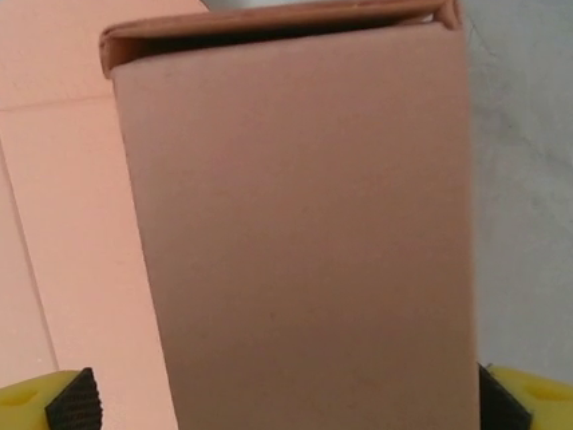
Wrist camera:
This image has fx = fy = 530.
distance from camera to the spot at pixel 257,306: 6.7 cm
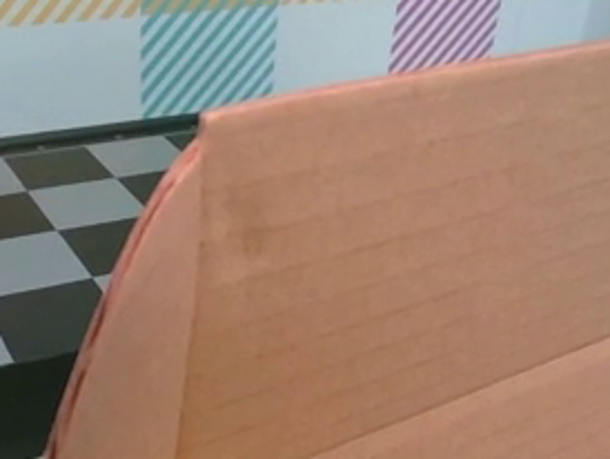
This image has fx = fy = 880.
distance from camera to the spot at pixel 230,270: 6.9 cm
